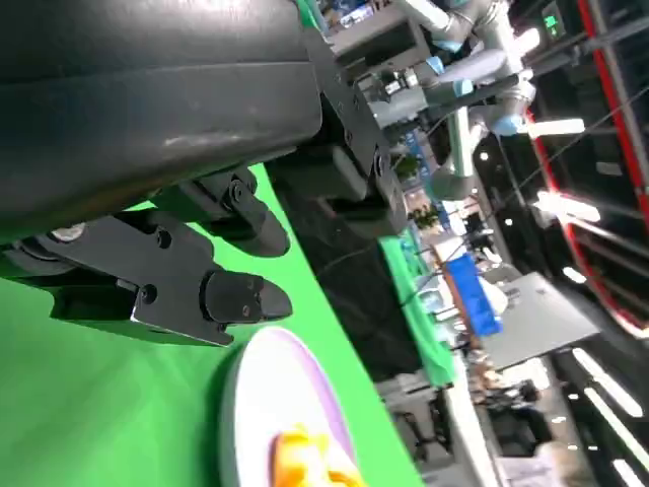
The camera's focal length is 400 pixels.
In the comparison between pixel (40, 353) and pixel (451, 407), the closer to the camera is pixel (40, 353).
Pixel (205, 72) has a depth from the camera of seven centimetres.
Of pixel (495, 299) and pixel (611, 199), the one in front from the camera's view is pixel (495, 299).
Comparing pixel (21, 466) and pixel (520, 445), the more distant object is pixel (520, 445).
